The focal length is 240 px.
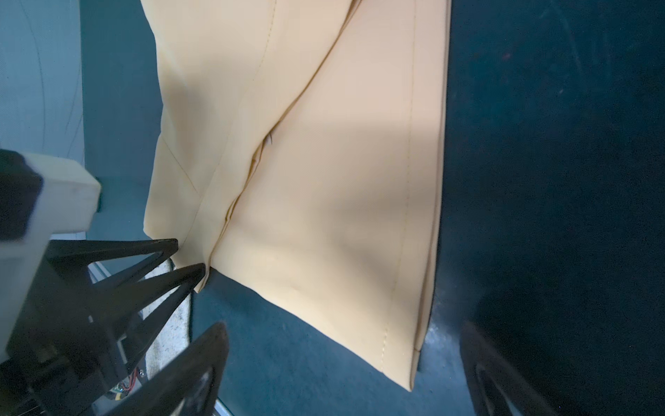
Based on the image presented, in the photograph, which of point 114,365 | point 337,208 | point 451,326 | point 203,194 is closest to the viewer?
point 451,326

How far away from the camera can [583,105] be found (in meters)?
0.08

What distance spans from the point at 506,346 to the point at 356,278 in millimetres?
69

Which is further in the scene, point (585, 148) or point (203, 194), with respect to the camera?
point (203, 194)

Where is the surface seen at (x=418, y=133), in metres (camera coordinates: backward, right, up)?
(-0.108, 0.040, 0.032)

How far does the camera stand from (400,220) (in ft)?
0.38

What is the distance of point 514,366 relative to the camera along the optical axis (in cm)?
6.9

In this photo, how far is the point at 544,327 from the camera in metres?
0.09

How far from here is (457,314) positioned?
0.10m

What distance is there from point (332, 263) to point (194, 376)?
0.254ft

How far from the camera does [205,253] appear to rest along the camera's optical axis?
21.3cm

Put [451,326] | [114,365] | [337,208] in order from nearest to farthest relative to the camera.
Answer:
1. [451,326]
2. [337,208]
3. [114,365]

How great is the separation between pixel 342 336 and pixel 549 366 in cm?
9.4

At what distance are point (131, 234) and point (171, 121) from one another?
232mm

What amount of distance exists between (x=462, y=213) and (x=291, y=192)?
0.10 meters

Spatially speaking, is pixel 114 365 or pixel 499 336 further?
pixel 114 365

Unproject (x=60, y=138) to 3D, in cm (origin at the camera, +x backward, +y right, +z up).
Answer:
(-47.9, -53.0, 12.8)

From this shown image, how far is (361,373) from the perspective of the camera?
0.452 feet

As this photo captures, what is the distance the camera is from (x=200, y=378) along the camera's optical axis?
8.1cm

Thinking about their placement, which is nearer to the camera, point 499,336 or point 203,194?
point 499,336

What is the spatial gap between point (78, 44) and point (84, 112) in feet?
0.39

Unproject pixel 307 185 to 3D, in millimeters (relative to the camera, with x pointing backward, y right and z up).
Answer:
(-144, -15, 13)

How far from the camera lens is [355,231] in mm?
128
